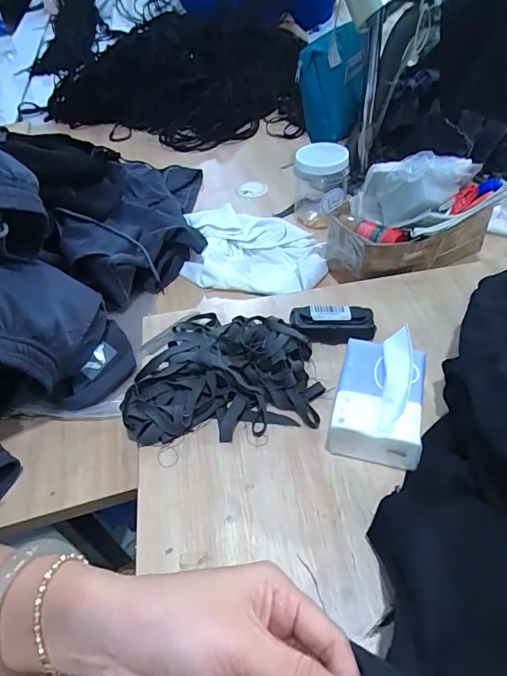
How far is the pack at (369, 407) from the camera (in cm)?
46.5
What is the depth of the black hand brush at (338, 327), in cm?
56.8
